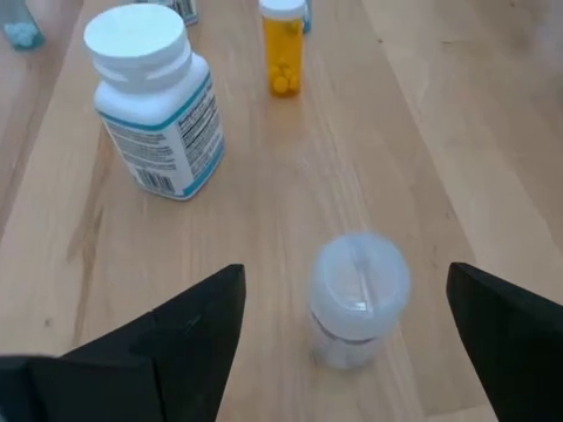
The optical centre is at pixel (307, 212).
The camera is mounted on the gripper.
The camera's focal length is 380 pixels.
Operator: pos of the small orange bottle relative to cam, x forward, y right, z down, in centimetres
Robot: (22.8, -1.4, -10.0)
